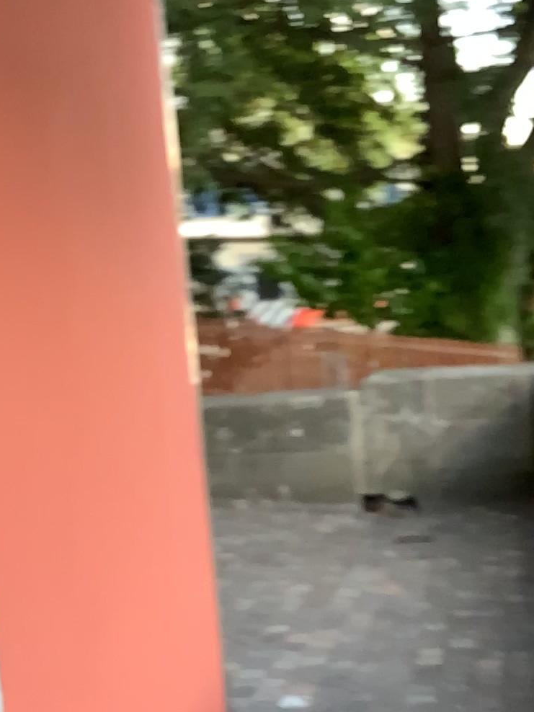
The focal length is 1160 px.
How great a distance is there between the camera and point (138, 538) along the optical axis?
2.13 meters

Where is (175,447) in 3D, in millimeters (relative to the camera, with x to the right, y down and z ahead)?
(-175, 175, 2232)

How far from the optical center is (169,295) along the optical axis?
2187mm

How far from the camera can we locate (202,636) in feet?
8.71

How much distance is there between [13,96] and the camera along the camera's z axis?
182 cm

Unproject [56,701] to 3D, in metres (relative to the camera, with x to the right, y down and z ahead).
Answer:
(-0.33, 0.55, 1.83)

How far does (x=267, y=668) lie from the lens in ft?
13.2

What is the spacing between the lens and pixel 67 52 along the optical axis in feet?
6.87

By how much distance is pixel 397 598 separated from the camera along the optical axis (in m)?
4.85

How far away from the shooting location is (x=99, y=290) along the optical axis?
2132 mm

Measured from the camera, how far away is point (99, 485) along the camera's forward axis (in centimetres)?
203
